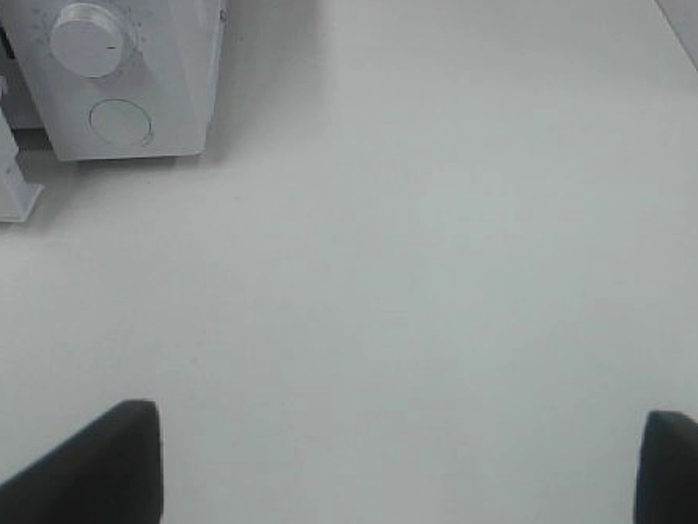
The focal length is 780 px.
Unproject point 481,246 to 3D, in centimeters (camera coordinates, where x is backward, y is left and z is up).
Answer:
(-46.9, -8.0, 0.9)

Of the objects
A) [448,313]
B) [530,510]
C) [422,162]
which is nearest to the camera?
[530,510]

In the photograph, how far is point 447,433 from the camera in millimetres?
386

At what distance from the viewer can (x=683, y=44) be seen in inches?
23.83

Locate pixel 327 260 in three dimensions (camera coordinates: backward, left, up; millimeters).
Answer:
(-467, 12, 1)

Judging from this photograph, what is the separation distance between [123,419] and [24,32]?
1.297 feet

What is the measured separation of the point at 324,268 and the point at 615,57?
30.0cm

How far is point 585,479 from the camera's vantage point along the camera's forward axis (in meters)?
0.367

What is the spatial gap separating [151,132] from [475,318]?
0.232 m

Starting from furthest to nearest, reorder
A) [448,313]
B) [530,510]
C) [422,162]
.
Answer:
[422,162] → [448,313] → [530,510]

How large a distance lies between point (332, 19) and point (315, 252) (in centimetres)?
25.4

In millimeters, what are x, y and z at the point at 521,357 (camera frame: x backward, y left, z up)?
(-414, -92, -51)

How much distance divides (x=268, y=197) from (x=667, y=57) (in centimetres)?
32.7

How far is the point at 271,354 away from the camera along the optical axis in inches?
16.69

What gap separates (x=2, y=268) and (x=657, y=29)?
50.3cm

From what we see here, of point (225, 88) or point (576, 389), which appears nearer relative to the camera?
point (576, 389)

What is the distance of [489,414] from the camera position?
1.286 ft

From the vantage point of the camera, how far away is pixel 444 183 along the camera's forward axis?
506mm

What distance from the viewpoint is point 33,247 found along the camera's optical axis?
0.484 meters

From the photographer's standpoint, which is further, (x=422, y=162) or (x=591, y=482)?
(x=422, y=162)

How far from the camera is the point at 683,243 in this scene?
463mm

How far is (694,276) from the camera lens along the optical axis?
0.445 m

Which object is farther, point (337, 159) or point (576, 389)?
point (337, 159)
